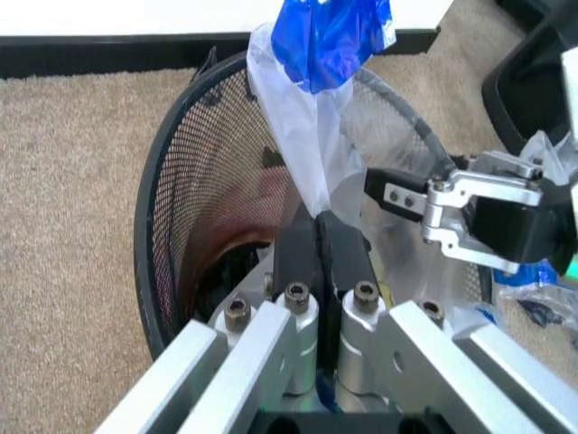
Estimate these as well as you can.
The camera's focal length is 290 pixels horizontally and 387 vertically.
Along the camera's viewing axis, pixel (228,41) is 50.7 centimetres out.
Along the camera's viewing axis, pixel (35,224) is 37.0 centimetres out.
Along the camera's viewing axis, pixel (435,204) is 17.6 centimetres out.
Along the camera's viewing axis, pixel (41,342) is 33.8 centimetres out.
